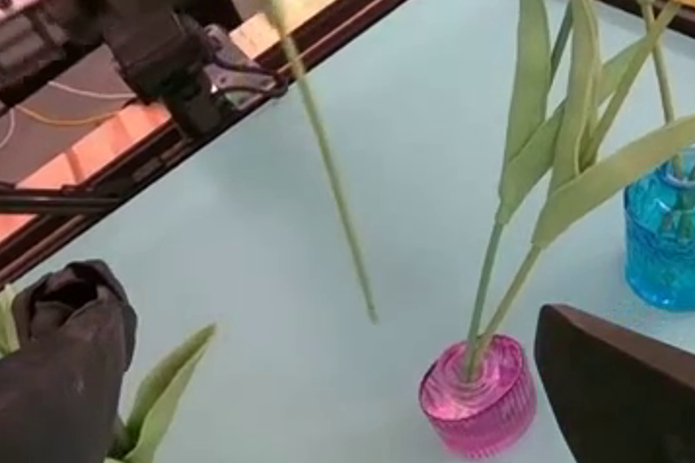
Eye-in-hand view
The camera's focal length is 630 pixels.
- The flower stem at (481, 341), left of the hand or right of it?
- Right.
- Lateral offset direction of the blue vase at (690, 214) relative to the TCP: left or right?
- Right.
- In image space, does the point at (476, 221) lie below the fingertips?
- No.
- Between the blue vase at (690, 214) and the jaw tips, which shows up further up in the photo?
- The blue vase at (690, 214).
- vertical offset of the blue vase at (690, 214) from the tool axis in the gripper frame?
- 6.1 cm down.
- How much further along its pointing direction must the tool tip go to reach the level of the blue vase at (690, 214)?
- 23.4 cm.
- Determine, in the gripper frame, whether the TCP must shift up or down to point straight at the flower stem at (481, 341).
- Down.
